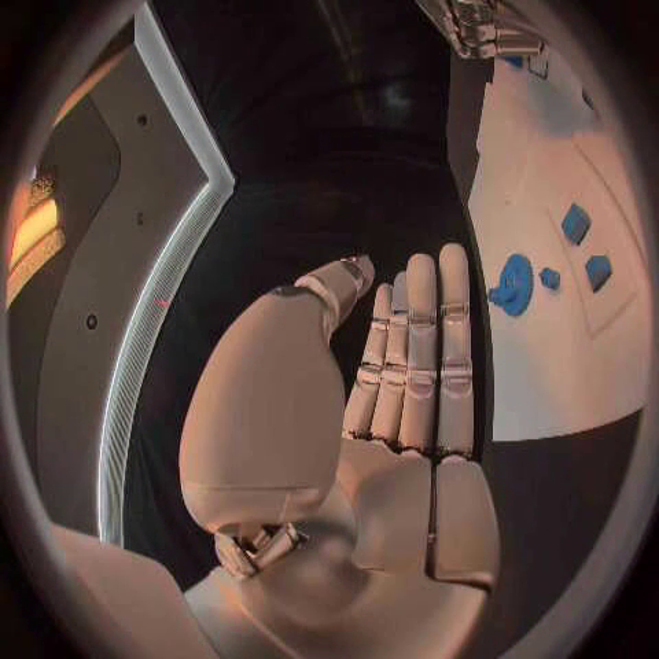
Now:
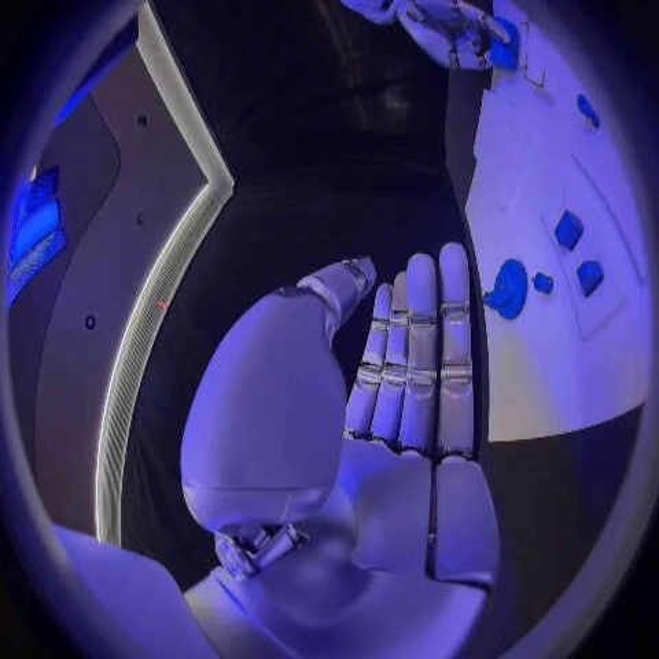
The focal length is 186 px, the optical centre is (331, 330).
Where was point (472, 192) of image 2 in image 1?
[475, 187]
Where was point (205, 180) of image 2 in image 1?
[205, 179]
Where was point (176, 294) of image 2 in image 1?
[176, 294]
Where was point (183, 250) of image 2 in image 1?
[183, 250]
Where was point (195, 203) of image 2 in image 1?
[195, 203]
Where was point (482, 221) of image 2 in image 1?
[485, 216]
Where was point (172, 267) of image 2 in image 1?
[172, 266]
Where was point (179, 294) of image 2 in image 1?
[179, 294]
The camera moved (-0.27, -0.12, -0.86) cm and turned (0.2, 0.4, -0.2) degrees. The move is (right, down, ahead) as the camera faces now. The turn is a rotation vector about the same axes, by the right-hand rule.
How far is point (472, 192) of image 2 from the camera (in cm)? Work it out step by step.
In image 1: (475, 187)
Lens distortion: too large to triangulate
Estimated depth ≈ 26.7 cm
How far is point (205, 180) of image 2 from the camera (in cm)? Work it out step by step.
In image 1: (205, 179)
Lens distortion: too large to triangulate
Estimated depth ≈ 131.1 cm
